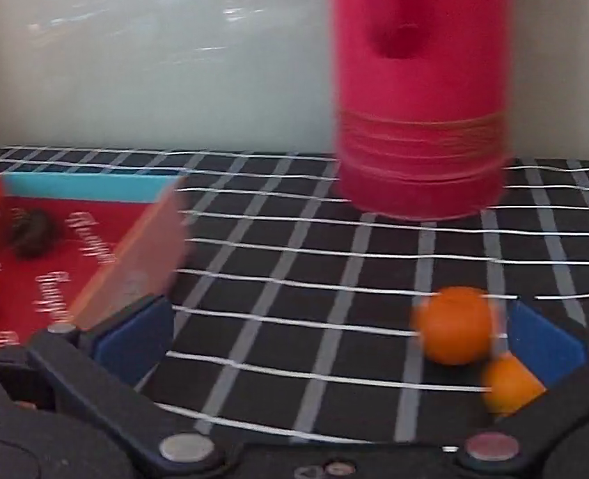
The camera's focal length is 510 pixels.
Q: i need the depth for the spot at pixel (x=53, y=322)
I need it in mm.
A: Roughly 304 millimeters from the viewpoint.
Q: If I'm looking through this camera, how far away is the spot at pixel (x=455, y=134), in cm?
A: 35.3 centimeters.
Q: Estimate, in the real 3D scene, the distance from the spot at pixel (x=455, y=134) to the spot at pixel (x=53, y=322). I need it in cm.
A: Around 30.3 centimeters, point to point.
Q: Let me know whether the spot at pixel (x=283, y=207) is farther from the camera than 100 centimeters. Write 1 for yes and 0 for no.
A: 0
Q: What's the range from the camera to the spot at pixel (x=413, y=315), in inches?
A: Approximately 11.5 inches.
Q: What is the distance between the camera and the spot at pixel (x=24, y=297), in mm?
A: About 325 millimeters from the camera.
